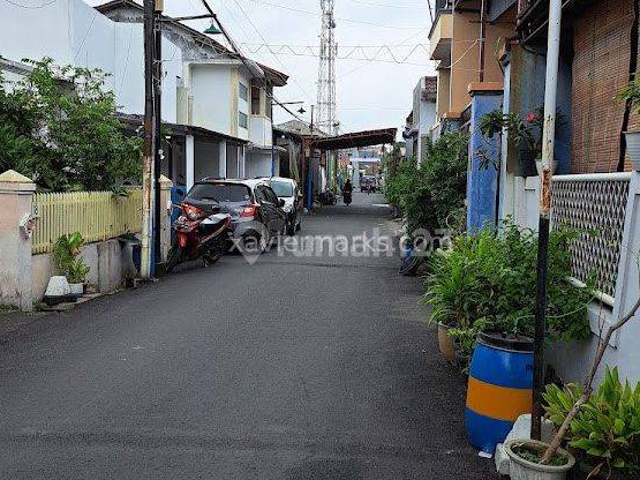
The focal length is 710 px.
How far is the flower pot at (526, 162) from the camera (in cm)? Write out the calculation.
Edges: (526, 148), (526, 177)
Physical size ≈ 36.8 cm
Size in the image = 177 − 148 = 29 px
Depth = focal length × physical size ÷ size in the image = 710 × 36.8 ÷ 29 = 901.0 cm
